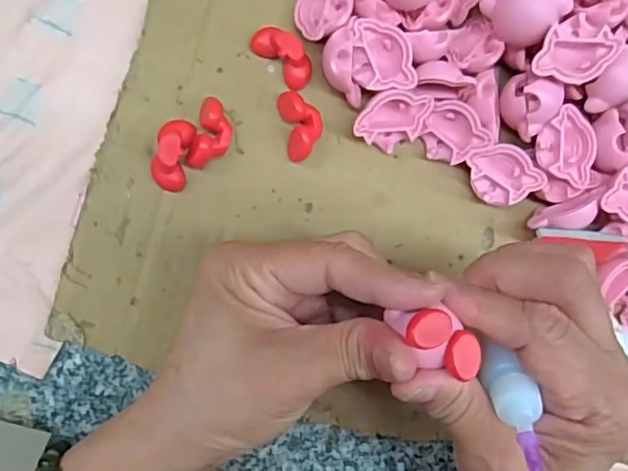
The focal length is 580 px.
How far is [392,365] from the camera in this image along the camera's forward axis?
0.638ft

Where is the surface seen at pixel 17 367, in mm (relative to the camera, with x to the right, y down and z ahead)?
(-131, 58, 249)

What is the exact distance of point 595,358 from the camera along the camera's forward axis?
20.1cm

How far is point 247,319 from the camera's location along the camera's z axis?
213 mm

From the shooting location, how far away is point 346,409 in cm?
28.0

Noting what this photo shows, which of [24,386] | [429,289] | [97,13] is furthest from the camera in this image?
[97,13]

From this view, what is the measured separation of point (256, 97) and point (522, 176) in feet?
0.440

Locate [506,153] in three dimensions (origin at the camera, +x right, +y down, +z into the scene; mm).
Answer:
(93, -39, 290)

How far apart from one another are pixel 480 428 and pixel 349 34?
7.09 inches

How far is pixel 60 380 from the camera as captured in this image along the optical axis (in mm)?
256

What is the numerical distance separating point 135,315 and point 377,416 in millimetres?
127

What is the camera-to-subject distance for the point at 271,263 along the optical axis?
214mm

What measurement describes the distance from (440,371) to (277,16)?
0.601 feet

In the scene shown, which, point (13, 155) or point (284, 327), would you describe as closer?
point (284, 327)

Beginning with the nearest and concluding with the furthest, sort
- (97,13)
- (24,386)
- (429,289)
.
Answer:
(429,289) < (24,386) < (97,13)

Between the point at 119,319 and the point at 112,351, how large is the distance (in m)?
0.015

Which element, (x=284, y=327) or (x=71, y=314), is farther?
(x=71, y=314)

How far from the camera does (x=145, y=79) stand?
0.891ft

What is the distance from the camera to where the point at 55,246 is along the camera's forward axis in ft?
0.852

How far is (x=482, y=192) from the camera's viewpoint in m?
0.291

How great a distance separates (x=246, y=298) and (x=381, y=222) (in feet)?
0.324

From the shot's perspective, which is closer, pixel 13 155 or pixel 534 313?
pixel 534 313

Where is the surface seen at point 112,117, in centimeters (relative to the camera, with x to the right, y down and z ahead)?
(-9.2, -5.3, 26.9)
